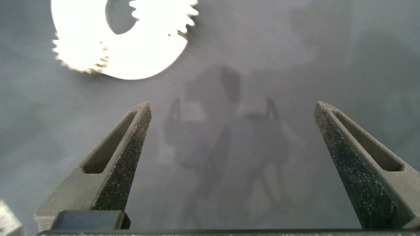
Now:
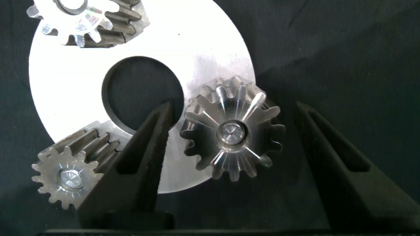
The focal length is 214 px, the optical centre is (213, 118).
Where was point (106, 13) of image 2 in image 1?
out of view
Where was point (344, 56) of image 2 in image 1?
out of view
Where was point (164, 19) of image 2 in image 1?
out of view
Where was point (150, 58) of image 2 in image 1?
out of view
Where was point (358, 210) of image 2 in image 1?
on the gripper
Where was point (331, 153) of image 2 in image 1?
on the gripper
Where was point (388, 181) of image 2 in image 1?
on the gripper
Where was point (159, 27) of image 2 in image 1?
out of view
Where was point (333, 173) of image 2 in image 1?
on the gripper
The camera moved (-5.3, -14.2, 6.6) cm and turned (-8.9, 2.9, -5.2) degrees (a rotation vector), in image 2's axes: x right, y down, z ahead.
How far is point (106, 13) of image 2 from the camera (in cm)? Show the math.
Same point in image 1: out of view, so can't triangulate
Estimated depth ≈ 8.9 cm
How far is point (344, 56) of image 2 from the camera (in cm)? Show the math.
Same point in image 1: out of view, so can't triangulate
Estimated depth ≈ 12.2 cm
